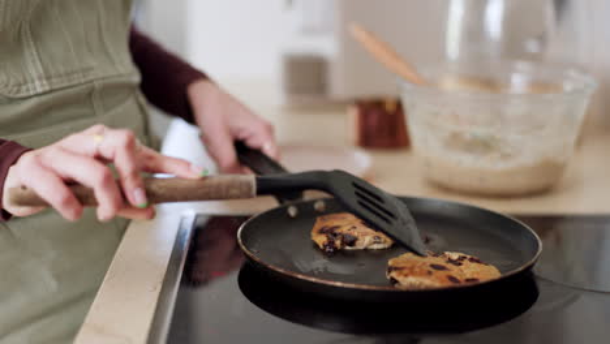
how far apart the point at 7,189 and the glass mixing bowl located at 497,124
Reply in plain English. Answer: The distance from the point at 7,189 to the glass mixing bowl located at 497,124 is 53.8 centimetres.
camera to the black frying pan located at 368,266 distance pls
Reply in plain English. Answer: Relative to the camera, the black frying pan located at 368,266 sits at a depth of 91.1 centimetres.
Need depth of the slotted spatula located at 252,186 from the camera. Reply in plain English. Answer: The distance between the lens and the slotted spatula located at 252,186 is 86.9 centimetres.
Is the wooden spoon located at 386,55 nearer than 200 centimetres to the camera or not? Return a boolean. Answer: True
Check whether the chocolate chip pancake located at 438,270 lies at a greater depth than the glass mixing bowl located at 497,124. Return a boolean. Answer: False
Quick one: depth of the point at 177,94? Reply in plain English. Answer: Seen from the camera, the point at 177,94 lies at a depth of 121.5 centimetres.
